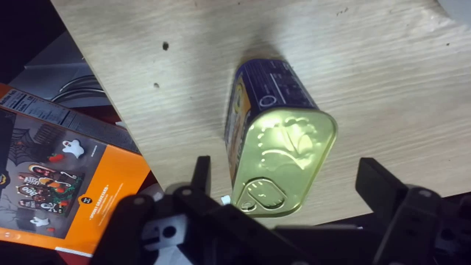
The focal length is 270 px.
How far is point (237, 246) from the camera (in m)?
0.081
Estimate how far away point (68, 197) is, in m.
0.470
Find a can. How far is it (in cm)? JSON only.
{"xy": [286, 147], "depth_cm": 16.1}
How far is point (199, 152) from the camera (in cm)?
25.9
